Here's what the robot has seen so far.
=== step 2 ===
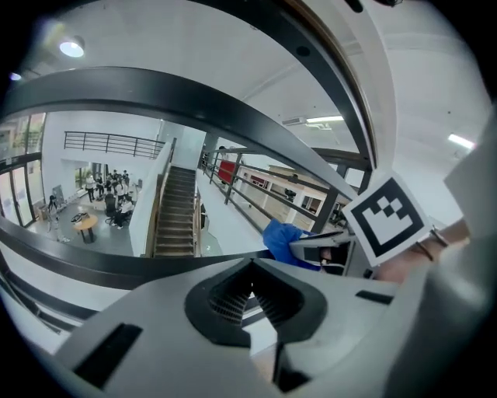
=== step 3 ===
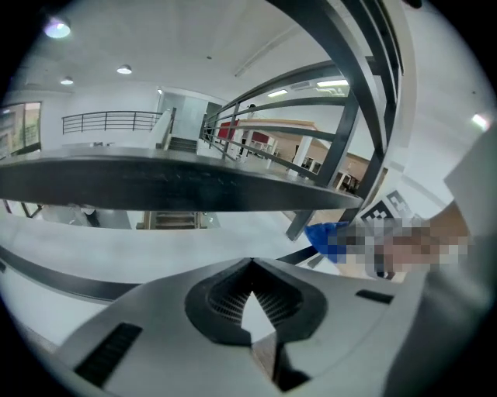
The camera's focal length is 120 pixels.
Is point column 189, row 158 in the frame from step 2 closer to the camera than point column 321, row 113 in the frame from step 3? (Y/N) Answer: N.
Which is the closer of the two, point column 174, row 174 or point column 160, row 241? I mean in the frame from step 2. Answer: point column 160, row 241
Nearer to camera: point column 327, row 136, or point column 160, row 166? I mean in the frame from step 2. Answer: point column 160, row 166
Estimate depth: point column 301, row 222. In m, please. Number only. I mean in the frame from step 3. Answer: 0.50
